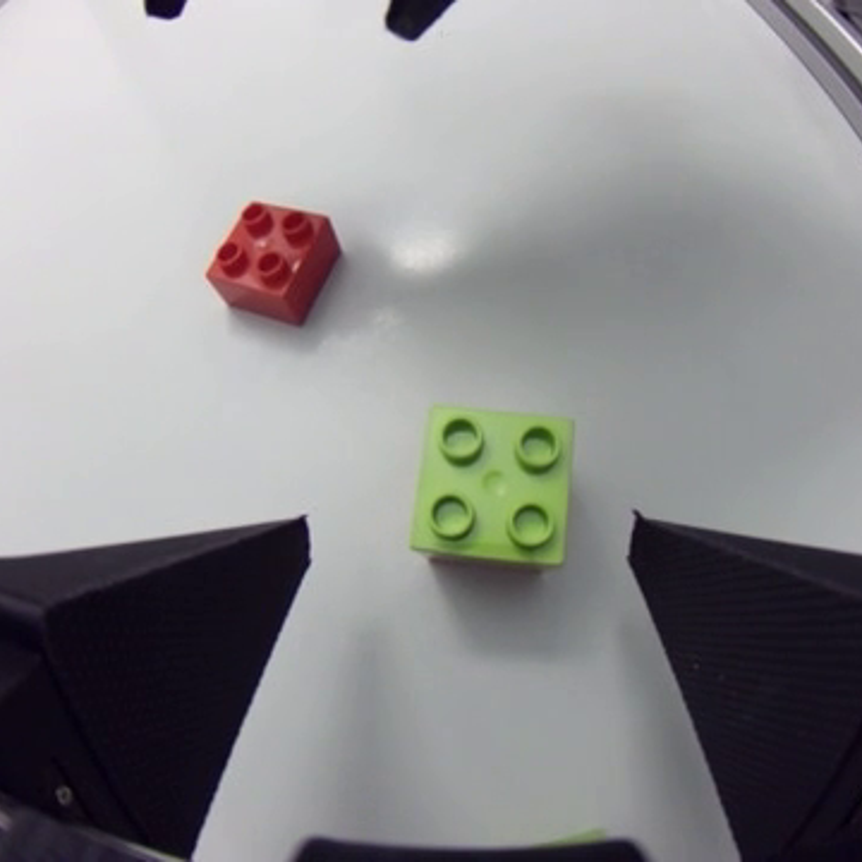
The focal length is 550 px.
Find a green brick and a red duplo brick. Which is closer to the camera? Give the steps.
Green brick: pixel (494, 482), depth ≈ 11.0 cm
Red duplo brick: pixel (276, 259), depth ≈ 15.5 cm
Depths: 11.0 < 15.5
Closer: green brick
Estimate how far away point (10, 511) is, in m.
0.146
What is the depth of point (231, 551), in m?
0.078
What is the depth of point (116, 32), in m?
0.261
